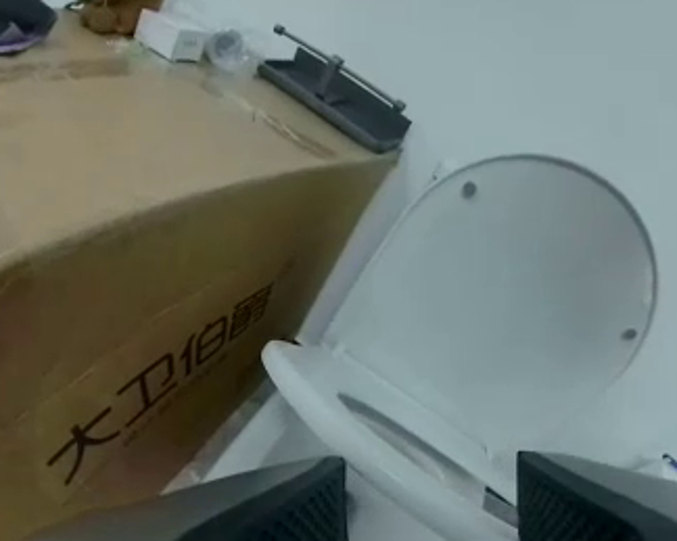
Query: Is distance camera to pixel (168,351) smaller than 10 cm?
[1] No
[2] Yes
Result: [1] No
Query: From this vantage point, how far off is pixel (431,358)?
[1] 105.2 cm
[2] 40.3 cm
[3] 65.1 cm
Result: [2] 40.3 cm
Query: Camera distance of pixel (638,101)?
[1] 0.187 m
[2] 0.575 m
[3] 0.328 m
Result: [3] 0.328 m
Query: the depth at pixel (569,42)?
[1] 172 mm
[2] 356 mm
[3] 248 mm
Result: [2] 356 mm
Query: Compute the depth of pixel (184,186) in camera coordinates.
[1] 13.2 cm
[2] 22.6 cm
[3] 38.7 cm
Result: [2] 22.6 cm
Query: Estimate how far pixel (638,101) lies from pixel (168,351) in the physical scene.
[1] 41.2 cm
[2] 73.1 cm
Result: [2] 73.1 cm
